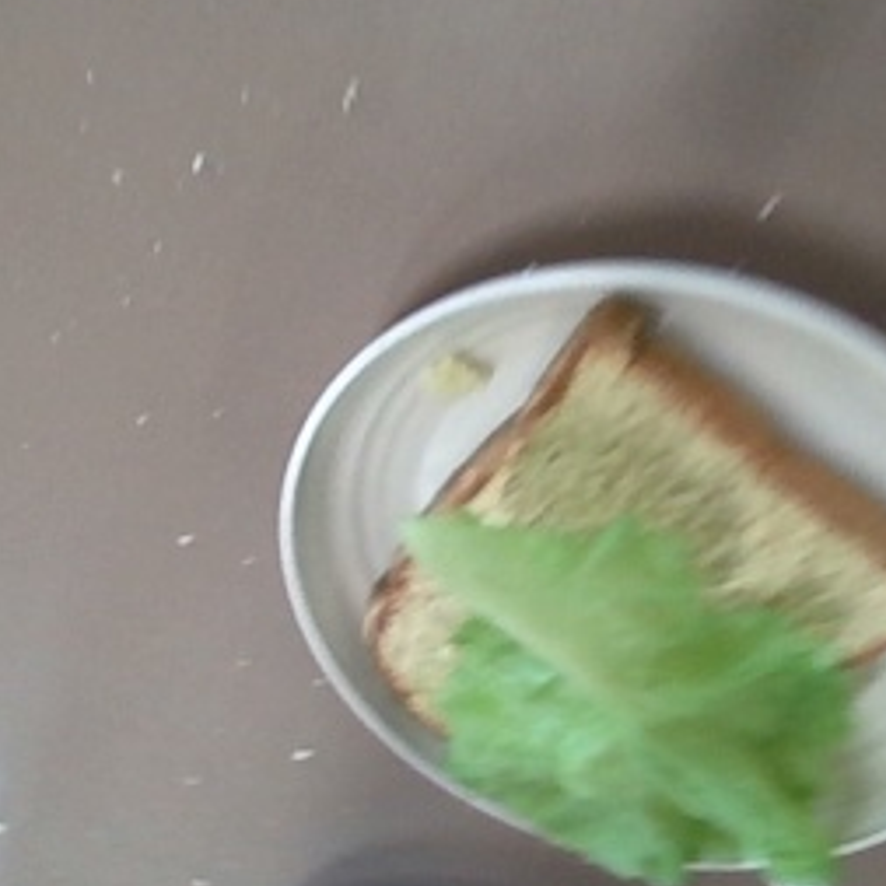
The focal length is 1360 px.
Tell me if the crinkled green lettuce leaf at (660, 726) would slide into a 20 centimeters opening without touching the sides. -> yes
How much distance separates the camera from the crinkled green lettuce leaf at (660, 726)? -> 0.361 meters
